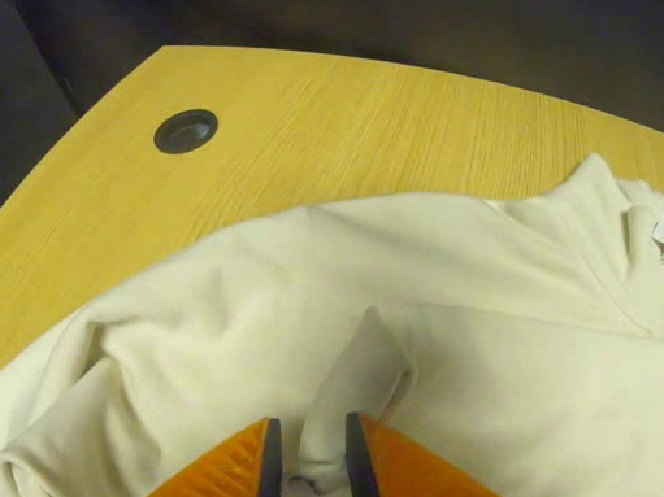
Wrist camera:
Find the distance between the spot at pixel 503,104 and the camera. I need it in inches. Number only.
11.8
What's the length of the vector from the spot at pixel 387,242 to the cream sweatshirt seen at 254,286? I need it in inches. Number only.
2.9
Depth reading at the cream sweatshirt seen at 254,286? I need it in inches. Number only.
7.7
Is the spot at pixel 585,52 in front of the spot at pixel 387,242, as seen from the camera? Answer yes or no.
no
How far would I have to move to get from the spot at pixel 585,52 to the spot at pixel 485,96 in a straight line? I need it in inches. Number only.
4.1
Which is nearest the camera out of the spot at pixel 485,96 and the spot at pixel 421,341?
spot at pixel 421,341
